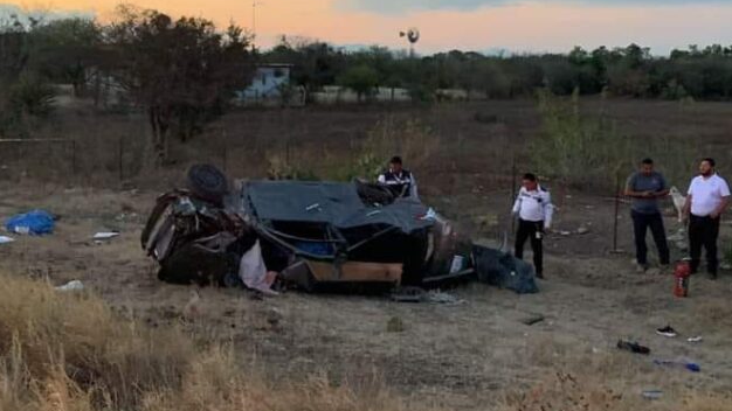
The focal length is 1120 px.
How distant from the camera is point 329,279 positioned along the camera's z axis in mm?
13361

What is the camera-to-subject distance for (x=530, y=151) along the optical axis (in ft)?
88.9

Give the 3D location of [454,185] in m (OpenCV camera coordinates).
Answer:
(1.83, -0.43, 23.40)

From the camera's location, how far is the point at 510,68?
7040 cm

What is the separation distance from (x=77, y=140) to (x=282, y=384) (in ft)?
71.2

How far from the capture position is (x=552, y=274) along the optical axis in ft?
50.2

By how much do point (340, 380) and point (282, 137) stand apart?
88.0 ft

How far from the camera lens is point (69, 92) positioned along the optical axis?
43184 mm

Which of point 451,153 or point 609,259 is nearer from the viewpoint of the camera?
point 609,259

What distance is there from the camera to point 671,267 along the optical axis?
608 inches

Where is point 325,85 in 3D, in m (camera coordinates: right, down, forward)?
(-2.10, -6.24, 58.41)

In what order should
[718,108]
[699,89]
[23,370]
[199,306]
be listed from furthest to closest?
[699,89], [718,108], [199,306], [23,370]

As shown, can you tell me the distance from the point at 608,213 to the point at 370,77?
36064 mm

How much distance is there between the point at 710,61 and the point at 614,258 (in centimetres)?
6061

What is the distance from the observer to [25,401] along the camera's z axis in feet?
19.4

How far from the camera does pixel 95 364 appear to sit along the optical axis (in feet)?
23.6

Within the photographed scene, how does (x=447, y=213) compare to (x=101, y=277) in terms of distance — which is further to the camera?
(x=447, y=213)

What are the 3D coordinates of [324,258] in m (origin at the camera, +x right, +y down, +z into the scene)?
(-0.50, 0.63, 13.36)

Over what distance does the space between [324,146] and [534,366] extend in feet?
68.6

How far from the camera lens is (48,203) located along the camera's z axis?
21211 millimetres

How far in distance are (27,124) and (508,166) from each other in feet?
46.4

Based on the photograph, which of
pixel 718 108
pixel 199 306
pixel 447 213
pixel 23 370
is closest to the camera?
pixel 23 370

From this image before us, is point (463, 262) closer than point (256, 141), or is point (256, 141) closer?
point (463, 262)
